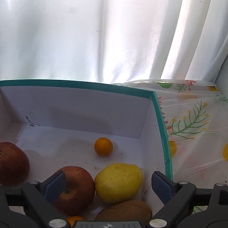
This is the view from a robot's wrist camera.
shallower of the floral plastic tablecloth at pixel 219,144 and the yellow fruit at pixel 119,183 ... The yellow fruit
estimated width of the small orange at pixel 103,146 ... 32 millimetres
the red apple at pixel 75,189 z-depth ... 195 millimetres
